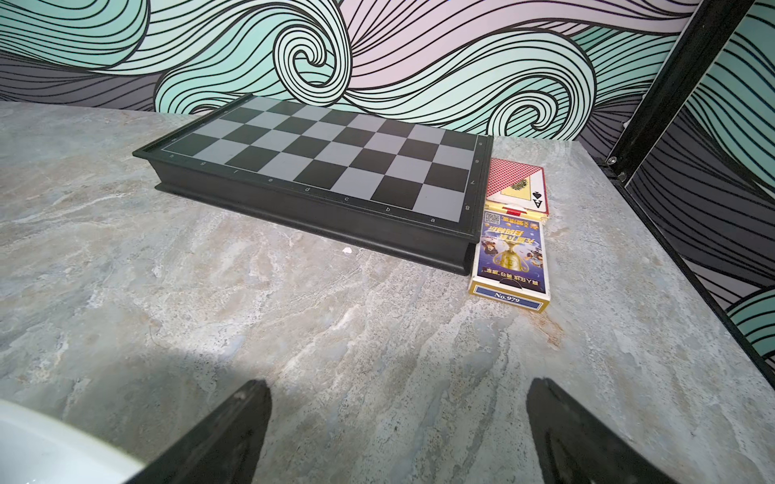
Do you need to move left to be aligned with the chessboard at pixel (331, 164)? yes
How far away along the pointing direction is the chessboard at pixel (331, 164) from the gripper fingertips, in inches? About 8.6 in.
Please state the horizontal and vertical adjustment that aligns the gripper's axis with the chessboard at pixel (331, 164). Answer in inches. Left 2.6 in / up 1.1 in.
